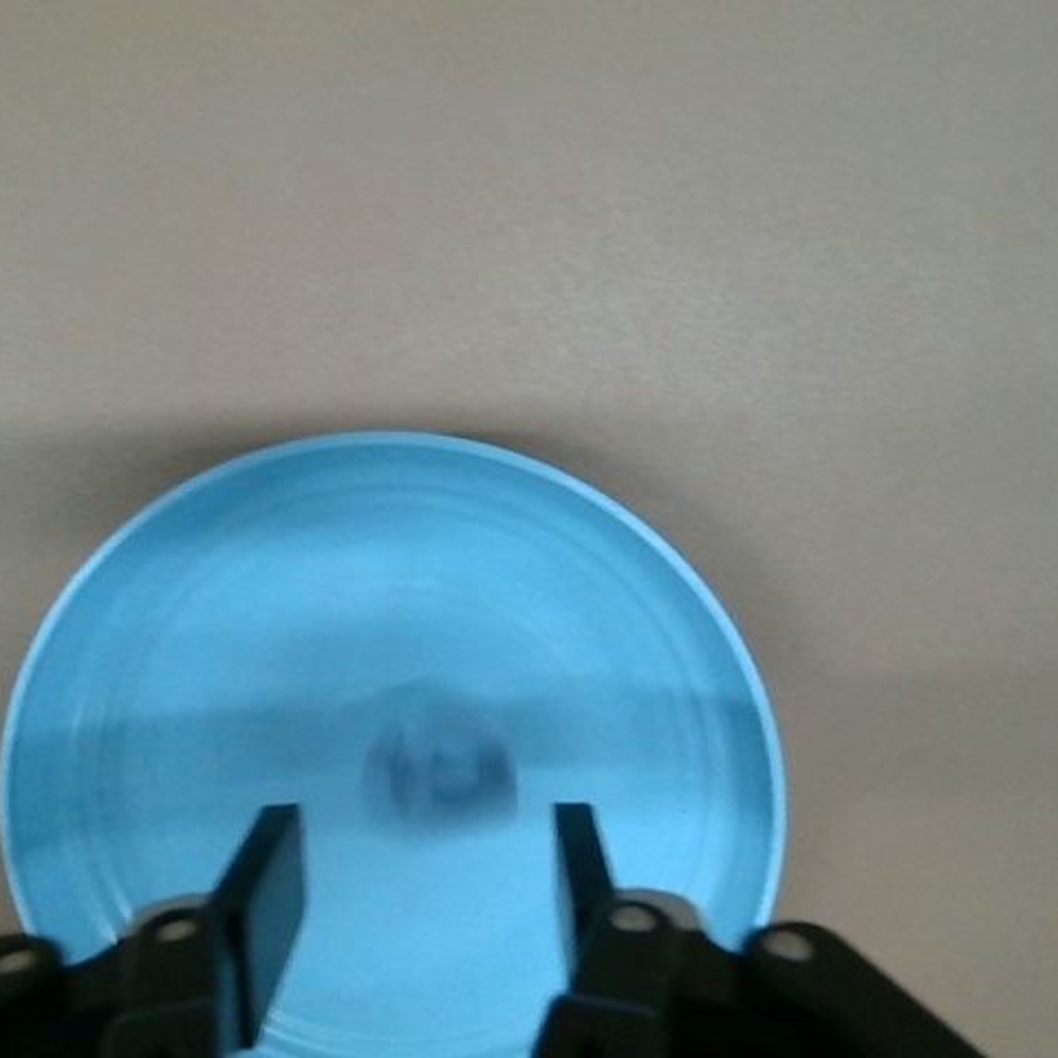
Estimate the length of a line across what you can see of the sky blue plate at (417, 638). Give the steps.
Real size ≈ 19.0 cm
Edges: (3, 745), (776, 745)
Apparent size = 776 - 3 = 773 px
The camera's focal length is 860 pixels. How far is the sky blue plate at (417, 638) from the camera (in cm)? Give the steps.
Distance = focal length * real size / apparent size = 860 * 19.0 / 773 = 21.1 cm
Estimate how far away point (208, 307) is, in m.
0.220
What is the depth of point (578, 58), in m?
0.211
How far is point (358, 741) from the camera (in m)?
0.230
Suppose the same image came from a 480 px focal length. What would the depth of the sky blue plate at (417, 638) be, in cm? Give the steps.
Distance = focal length * real size / apparent size = 480 * 19.0 / 773 = 11.8 cm
